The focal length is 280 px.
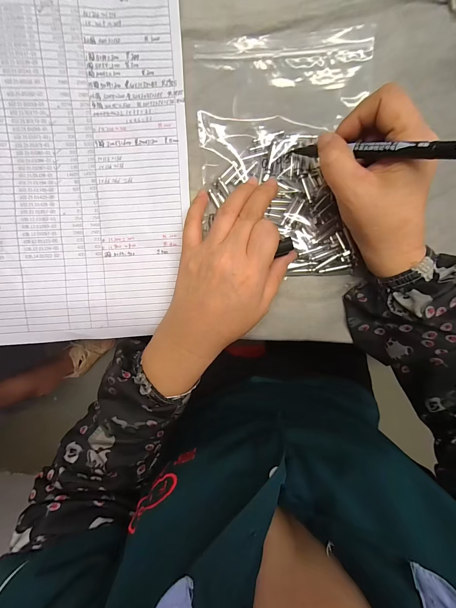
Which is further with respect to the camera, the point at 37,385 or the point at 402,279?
the point at 37,385

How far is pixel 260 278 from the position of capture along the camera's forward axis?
20.4 centimetres

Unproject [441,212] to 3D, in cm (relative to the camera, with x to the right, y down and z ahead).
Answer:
(19.7, -8.5, 26.0)

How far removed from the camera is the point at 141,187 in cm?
24.0

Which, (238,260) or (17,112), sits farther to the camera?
(17,112)

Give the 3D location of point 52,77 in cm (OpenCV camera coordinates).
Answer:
(-14.2, -18.3, 22.8)

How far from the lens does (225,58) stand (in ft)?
0.78

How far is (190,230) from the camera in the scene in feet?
0.73

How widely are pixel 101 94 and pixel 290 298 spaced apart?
234mm

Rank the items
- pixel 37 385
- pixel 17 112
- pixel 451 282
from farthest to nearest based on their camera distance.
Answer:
1. pixel 37 385
2. pixel 17 112
3. pixel 451 282

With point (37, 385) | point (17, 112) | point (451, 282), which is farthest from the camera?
point (37, 385)

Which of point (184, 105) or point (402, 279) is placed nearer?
point (402, 279)

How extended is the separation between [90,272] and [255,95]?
0.21 metres

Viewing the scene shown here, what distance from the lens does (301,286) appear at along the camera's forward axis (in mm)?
254

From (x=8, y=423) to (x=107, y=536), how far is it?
557 mm

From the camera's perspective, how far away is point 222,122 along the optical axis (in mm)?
236

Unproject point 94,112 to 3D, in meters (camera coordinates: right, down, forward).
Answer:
(-0.111, -0.160, 0.235)

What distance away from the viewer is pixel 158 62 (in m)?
0.23

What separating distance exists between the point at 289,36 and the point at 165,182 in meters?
0.16

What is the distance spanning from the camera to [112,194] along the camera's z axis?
0.24 m

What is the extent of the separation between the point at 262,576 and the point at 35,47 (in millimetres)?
397

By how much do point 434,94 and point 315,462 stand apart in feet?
1.06

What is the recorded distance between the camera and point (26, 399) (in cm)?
62.7
